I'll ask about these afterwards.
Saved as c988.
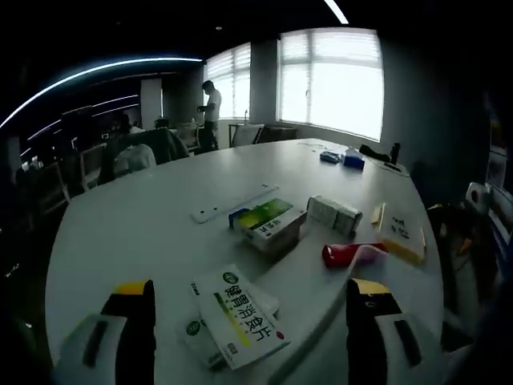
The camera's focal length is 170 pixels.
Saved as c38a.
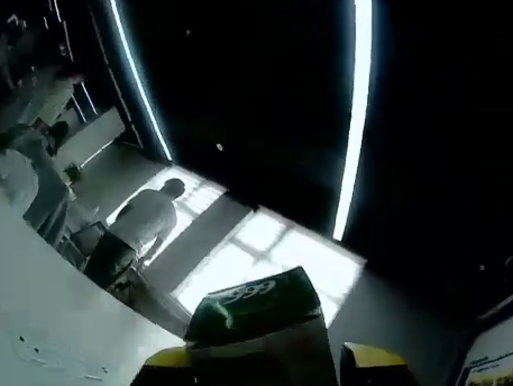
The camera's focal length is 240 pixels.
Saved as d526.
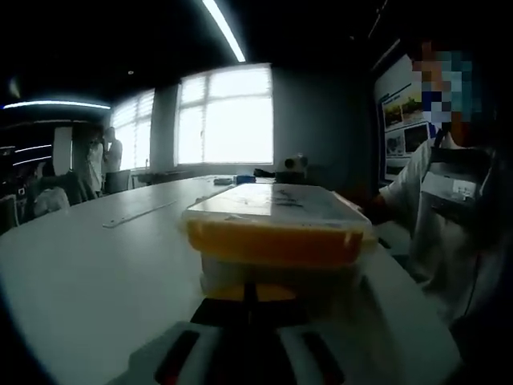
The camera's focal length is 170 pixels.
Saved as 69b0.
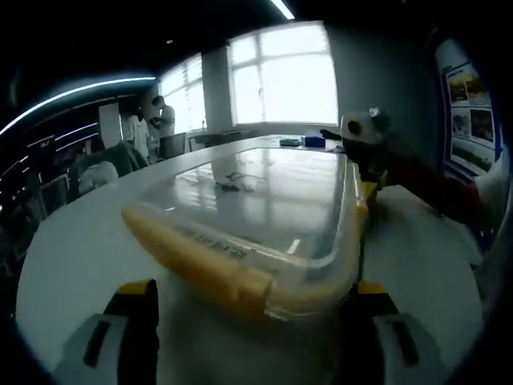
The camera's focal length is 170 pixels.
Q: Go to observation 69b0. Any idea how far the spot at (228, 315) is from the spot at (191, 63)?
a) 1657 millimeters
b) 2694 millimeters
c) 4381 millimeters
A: c) 4381 millimeters
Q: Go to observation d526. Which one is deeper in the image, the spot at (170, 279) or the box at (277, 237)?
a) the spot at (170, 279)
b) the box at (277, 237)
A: a) the spot at (170, 279)
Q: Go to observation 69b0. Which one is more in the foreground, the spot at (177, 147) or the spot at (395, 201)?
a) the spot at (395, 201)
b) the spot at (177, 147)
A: a) the spot at (395, 201)
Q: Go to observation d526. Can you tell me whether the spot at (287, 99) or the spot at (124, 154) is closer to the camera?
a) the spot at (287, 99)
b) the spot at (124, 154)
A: a) the spot at (287, 99)
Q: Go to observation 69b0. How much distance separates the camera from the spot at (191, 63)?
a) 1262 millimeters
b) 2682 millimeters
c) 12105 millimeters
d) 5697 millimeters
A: b) 2682 millimeters
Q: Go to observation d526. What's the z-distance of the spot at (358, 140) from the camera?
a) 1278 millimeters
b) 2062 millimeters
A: b) 2062 millimeters
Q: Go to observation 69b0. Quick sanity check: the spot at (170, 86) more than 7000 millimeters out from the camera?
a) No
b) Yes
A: a) No
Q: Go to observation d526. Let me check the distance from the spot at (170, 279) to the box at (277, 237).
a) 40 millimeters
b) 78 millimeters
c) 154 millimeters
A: c) 154 millimeters
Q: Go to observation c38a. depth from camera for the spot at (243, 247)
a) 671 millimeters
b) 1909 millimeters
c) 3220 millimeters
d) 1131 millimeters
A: c) 3220 millimeters
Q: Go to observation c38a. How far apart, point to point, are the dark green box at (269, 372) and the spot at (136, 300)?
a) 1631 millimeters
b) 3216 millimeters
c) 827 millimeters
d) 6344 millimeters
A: b) 3216 millimeters
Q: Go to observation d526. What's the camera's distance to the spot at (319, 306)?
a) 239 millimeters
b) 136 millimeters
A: b) 136 millimeters
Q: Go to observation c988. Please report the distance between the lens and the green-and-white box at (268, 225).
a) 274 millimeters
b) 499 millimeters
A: a) 274 millimeters
